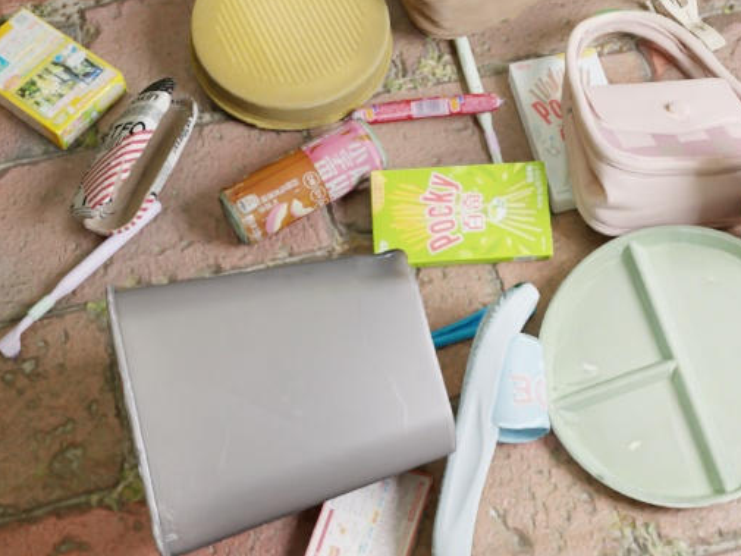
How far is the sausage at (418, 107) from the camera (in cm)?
125.6
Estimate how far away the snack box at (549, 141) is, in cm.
124.7
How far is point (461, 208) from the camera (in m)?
1.173
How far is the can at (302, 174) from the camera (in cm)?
120.6
